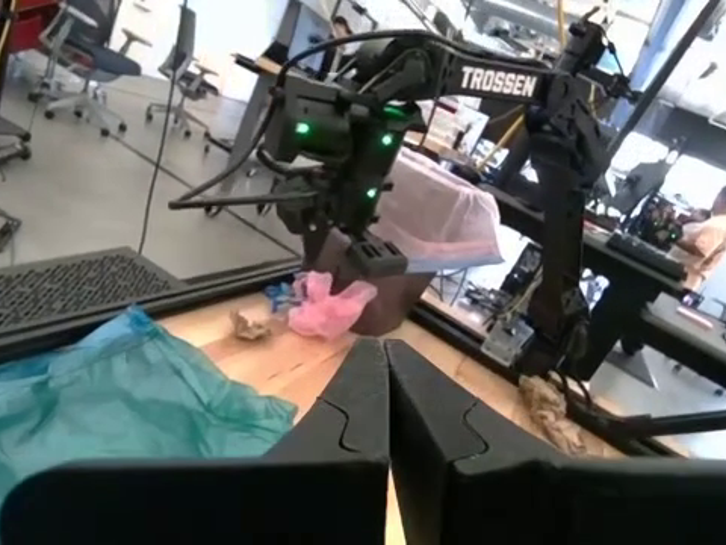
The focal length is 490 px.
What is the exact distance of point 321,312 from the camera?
2.041ft

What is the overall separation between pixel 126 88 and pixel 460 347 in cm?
493.6

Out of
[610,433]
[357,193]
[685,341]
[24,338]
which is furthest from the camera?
[685,341]

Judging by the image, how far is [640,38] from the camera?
366.5 centimetres

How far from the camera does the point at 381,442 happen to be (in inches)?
2.49

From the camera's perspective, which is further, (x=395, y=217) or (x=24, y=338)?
(x=395, y=217)

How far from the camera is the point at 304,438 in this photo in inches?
2.44

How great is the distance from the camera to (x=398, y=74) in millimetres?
422

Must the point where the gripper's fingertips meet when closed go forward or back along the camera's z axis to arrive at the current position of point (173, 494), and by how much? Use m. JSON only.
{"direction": "back", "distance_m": 0.076}

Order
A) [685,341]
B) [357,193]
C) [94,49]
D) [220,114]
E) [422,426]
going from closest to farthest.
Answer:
[422,426], [357,193], [685,341], [94,49], [220,114]

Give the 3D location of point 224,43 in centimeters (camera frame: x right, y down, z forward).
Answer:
(-130.3, -215.1, 454.5)

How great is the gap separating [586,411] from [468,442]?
834 millimetres

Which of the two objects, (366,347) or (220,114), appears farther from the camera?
(220,114)

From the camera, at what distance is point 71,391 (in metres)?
0.354

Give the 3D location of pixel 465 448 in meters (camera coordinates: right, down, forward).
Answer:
(0.012, 0.022, 0.061)

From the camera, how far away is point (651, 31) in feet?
11.934

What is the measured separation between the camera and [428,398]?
0.247 feet

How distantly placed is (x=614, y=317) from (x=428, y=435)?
4.005ft

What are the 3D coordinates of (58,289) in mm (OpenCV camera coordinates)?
(-523, 30, 811)

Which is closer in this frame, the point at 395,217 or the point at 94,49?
the point at 395,217

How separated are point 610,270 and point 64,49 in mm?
4286

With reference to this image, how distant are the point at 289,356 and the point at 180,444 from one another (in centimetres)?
22.6

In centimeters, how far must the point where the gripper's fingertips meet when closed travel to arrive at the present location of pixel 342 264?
45.6

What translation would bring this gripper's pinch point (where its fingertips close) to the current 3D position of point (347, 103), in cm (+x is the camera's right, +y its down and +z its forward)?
(-2.0, -17.1, 33.1)

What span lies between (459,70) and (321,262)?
28.7 cm

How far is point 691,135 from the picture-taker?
4174 millimetres

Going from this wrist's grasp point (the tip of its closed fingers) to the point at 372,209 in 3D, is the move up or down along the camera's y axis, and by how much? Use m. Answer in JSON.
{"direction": "up", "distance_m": 0.085}
